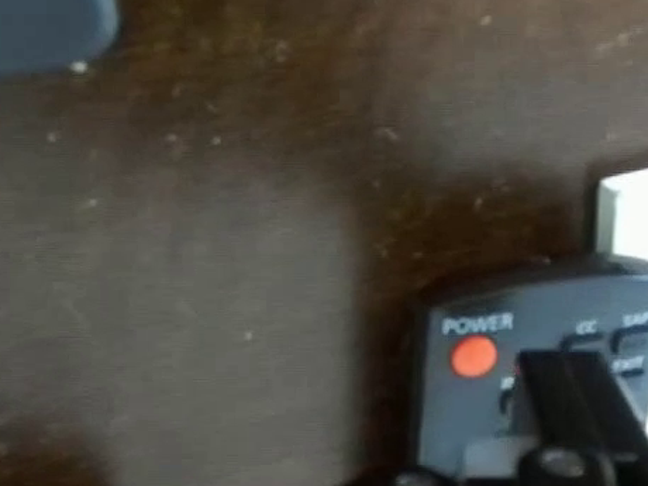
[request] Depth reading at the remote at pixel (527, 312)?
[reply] 18.1cm
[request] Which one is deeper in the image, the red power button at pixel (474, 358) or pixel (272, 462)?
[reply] pixel (272, 462)
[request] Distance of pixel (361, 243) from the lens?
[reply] 19.5cm
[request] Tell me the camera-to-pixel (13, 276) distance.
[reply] 18.0cm
